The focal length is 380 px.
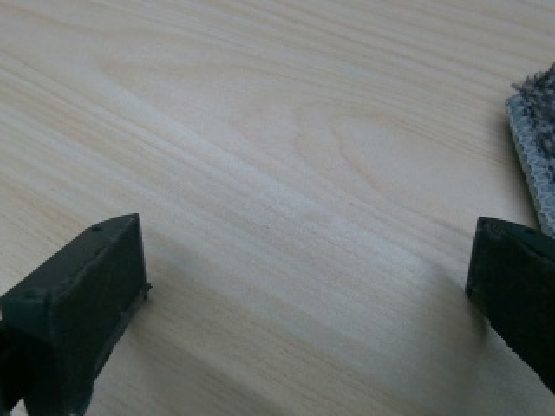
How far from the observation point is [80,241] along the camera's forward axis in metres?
0.070

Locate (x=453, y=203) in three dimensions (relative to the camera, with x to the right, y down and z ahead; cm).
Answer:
(5.4, -0.1, 11.5)

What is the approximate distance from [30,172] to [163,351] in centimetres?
7.3

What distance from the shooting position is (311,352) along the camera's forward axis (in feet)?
0.307

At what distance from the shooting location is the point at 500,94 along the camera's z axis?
0.450ft

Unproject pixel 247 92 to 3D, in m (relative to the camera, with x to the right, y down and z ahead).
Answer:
(-0.011, -0.042, 0.136)

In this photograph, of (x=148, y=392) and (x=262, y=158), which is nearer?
(x=148, y=392)

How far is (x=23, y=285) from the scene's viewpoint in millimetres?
56

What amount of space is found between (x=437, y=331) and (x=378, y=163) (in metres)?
0.053

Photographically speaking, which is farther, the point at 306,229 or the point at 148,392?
the point at 306,229

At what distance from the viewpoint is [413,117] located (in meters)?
0.131

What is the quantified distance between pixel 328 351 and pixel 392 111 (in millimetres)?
84

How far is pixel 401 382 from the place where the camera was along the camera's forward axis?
0.091 metres

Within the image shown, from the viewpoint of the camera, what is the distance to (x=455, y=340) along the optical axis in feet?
0.314

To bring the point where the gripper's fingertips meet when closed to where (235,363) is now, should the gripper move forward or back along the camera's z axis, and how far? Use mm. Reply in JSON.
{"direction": "back", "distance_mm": 20}

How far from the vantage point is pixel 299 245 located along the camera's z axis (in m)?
0.108

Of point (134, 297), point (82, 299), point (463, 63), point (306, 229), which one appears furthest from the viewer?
point (463, 63)

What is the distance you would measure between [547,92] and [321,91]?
7.0 centimetres

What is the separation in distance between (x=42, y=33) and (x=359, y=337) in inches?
6.46

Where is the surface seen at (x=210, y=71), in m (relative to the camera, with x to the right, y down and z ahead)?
(-0.025, -0.051, 0.140)

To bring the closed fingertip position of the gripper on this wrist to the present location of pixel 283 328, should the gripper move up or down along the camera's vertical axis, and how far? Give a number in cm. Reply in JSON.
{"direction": "down", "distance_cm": 2.4}

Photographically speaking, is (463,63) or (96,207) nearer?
(96,207)

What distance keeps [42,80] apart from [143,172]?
0.060 m

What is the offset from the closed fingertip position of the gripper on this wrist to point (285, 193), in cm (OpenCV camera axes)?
(-0.5, -1.1, 0.3)

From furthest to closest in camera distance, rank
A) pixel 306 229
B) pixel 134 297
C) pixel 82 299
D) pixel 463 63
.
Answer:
pixel 463 63, pixel 306 229, pixel 134 297, pixel 82 299

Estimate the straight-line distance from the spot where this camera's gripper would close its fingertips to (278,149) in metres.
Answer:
0.029

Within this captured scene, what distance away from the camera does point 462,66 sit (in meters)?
0.144
